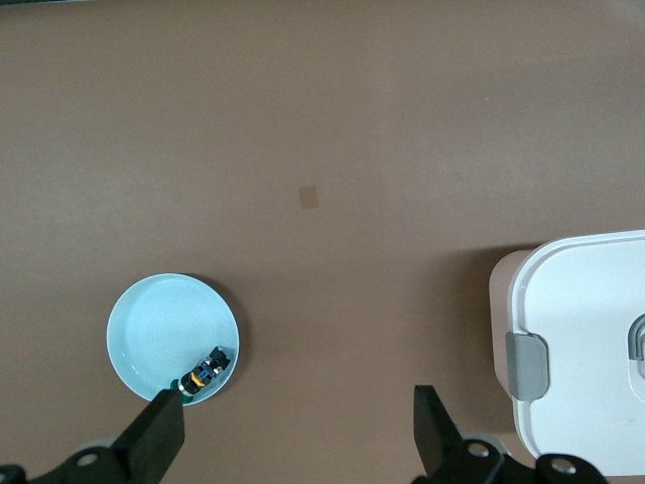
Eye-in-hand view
From the end effector fingertips to the light blue plate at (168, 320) it is 43.3 cm.
